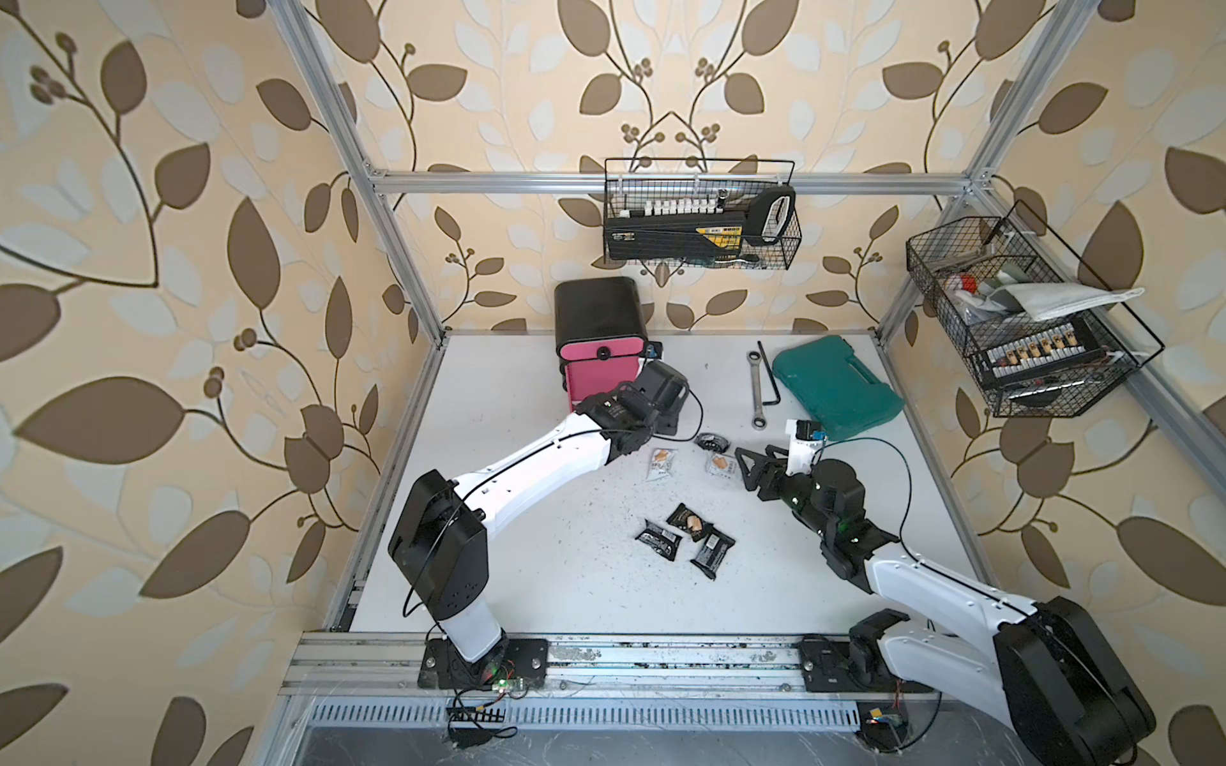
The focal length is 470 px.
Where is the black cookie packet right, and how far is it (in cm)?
(709, 556), 85.6 cm
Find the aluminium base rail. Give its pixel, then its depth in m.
(688, 669), 0.766 m
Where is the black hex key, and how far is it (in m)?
(759, 343), 1.203 m
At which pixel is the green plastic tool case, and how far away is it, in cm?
(825, 376), 109.0 cm
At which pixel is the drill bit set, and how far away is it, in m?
(1038, 352), 0.686 m
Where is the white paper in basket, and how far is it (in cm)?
(1041, 301), 64.8 cm
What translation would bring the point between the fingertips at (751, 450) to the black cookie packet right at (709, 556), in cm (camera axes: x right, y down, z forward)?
-7.5, 19.2, 0.0
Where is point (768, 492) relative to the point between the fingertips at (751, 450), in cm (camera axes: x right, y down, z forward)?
0.3, 5.2, -9.6
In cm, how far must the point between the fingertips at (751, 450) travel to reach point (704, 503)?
16.1
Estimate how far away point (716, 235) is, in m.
0.84
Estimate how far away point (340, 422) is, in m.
0.89
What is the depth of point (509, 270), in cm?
112.2
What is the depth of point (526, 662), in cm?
75.3
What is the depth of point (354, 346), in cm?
91.5
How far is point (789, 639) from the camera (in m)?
0.79
